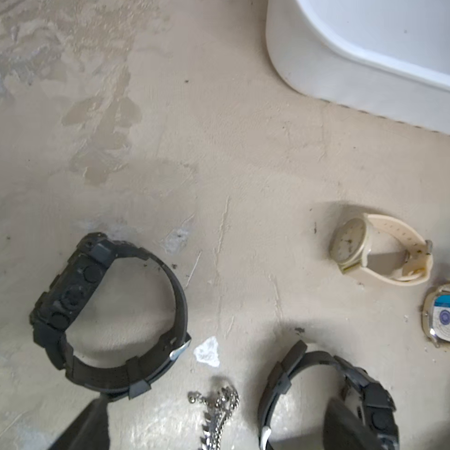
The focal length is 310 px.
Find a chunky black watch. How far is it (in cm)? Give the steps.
Position in the image: (129, 380)
Opposite edges: (56, 277), (174, 362)
Span in pixels = √((174 - 56)² + (362 - 277)²) = 145 px
Physical span ≈ 7.4 cm
Distance = focal length · physical span / span in pixels = 310 · 7.4 / 145 = 15.8 cm
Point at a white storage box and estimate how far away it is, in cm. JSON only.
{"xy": [344, 16], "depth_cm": 23.2}
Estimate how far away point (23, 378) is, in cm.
17.7
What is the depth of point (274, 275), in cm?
20.8
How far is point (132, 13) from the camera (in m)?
0.207
